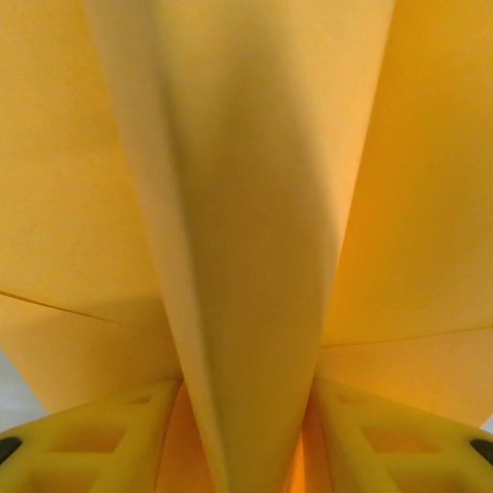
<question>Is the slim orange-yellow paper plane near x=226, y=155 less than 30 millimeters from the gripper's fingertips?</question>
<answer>No.</answer>
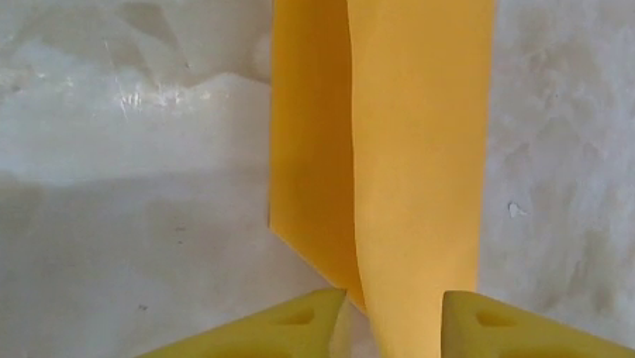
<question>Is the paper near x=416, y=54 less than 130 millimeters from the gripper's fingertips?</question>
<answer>Yes.</answer>
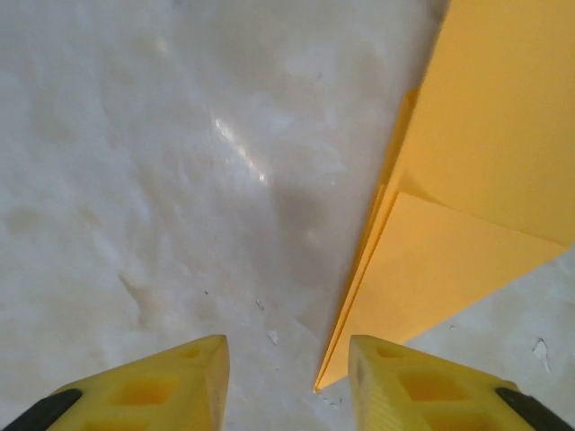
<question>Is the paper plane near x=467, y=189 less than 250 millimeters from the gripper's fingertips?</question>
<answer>Yes.</answer>
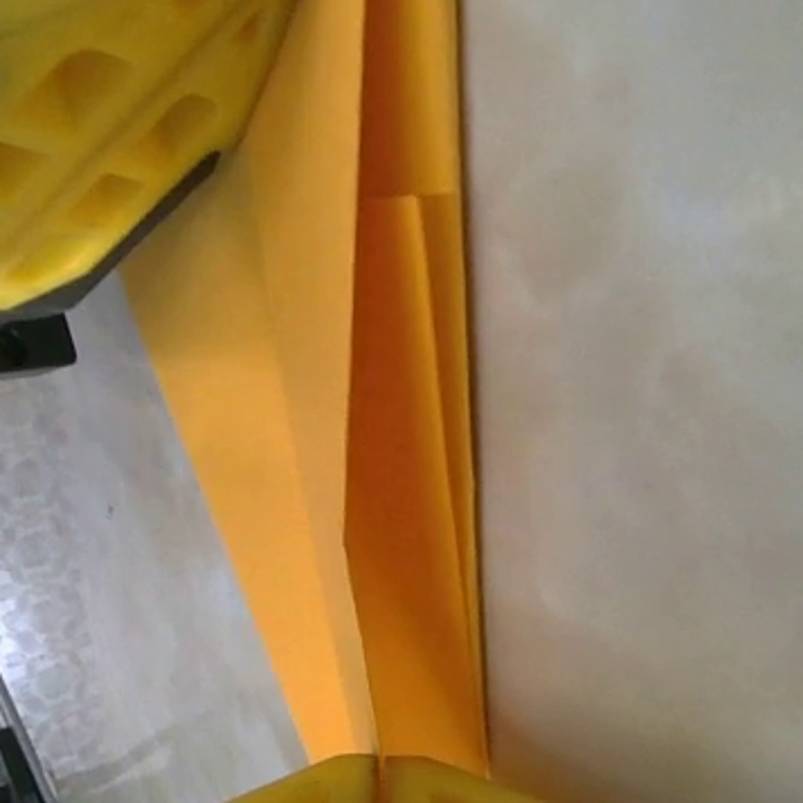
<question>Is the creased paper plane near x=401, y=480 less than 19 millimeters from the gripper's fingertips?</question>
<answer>No.</answer>
